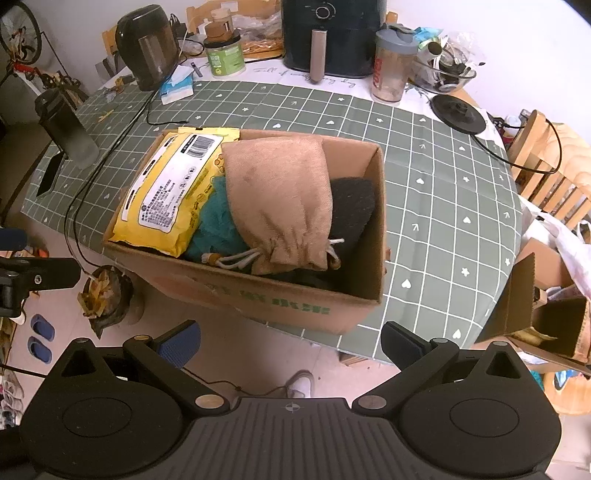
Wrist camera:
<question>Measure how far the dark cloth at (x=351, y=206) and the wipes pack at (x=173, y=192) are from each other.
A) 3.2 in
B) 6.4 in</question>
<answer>B</answer>
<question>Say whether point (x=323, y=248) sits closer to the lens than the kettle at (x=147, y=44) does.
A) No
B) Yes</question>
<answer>B</answer>
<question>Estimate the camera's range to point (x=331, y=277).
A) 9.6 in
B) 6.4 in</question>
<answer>A</answer>
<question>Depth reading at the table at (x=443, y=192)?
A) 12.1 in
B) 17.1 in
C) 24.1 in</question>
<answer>B</answer>
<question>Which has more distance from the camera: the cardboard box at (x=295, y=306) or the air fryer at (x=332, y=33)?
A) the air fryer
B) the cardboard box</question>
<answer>A</answer>
